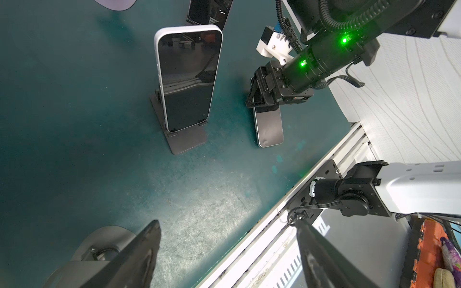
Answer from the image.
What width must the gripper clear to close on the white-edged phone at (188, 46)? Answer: about 0.071 meters
